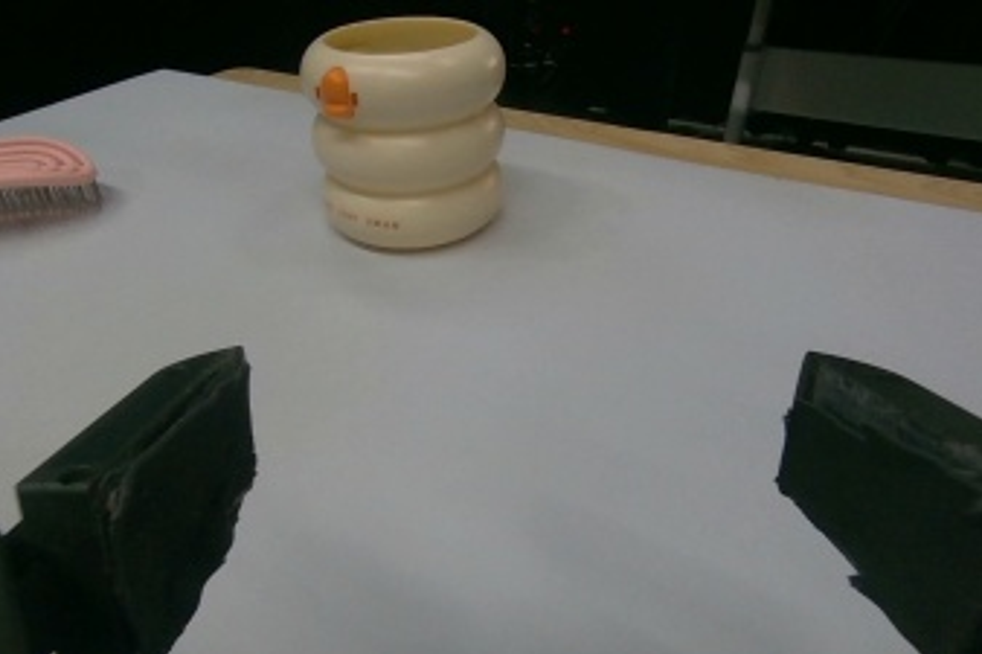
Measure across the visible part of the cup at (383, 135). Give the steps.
True span ≈ 9.3 cm
Opposite edges: (315, 135), (501, 135)
Span in the image = 501 − 315 = 186 px
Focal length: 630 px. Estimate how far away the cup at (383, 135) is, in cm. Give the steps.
Distance = focal length × true span / span in the image = 630 × 9.3 / 186 = 31.5 cm
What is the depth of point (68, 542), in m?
0.061
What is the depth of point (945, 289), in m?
0.291
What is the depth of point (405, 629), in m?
0.176
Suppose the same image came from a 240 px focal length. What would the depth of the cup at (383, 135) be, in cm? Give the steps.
Distance = focal length × true span / span in the image = 240 × 9.3 / 186 = 12.0 cm
